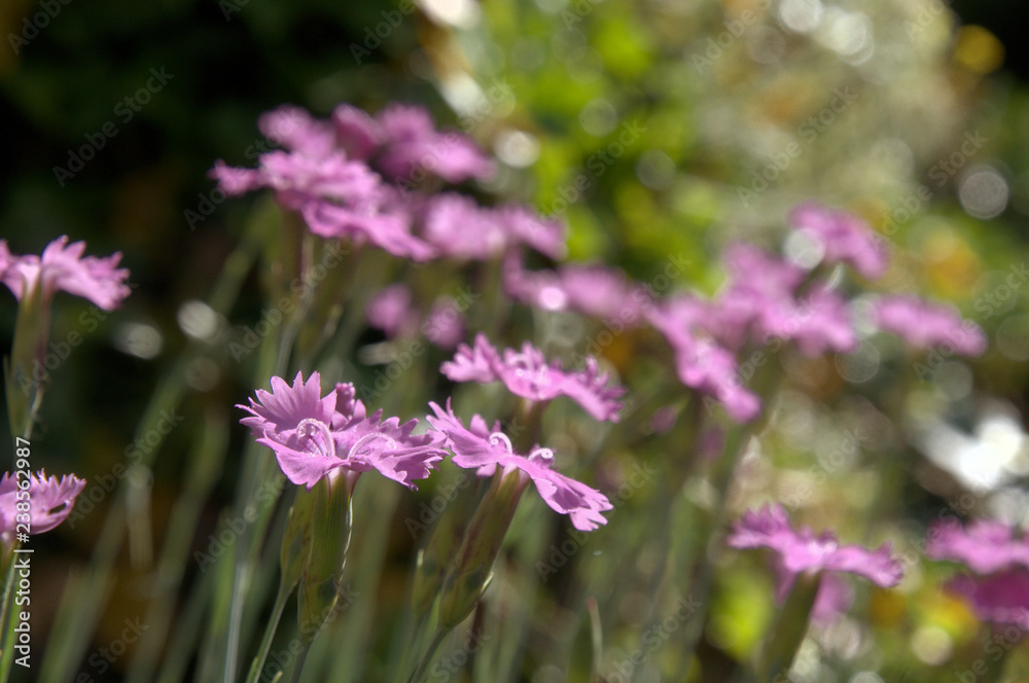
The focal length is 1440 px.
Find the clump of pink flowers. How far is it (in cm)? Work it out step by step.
Position in the image: (335, 434)
Edges: (239, 405), (438, 461)
Span in the image = √((438 - 239)² + (461 - 405)²) = 207 px
True span ≈ 2.6 cm
Depth = focal length · true span / span in the image = 1440 · 2.6 / 207 = 18.1 cm
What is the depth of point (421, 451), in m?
0.181
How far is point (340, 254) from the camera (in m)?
0.229
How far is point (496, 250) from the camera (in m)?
0.272
